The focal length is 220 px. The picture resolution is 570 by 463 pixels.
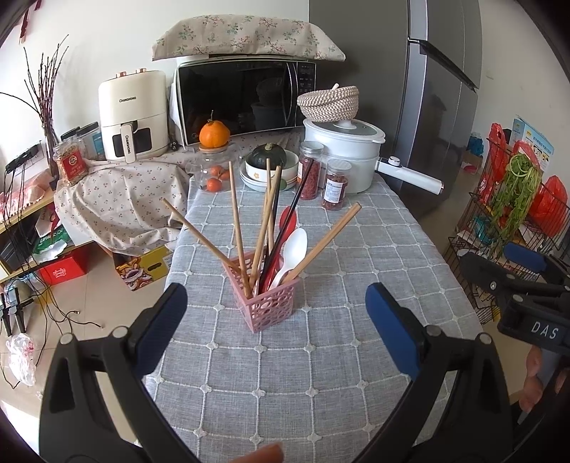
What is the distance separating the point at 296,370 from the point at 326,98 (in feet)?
1.85

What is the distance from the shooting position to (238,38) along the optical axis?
1.410 feet

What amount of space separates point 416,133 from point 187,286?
0.75m

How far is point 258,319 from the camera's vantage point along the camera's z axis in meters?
0.28

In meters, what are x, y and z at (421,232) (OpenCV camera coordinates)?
(0.374, 0.022, 0.471)

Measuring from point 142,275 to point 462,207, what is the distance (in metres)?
1.89

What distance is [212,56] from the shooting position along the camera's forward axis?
449mm

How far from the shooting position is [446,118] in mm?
601

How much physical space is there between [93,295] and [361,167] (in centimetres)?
106.4

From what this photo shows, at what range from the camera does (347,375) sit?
0.24 meters

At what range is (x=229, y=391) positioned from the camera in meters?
0.23

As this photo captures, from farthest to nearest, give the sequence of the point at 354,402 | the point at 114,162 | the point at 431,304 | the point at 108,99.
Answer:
1. the point at 114,162
2. the point at 108,99
3. the point at 431,304
4. the point at 354,402

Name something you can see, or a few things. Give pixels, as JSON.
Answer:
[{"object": "glass jar", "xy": [213, 167]}]

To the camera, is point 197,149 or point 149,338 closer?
point 149,338

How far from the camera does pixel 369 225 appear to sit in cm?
49.6

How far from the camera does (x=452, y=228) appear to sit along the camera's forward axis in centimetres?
95.7

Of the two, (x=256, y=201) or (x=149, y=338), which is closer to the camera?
(x=149, y=338)

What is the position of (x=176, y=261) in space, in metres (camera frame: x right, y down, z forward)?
(-0.198, 0.076, 0.404)
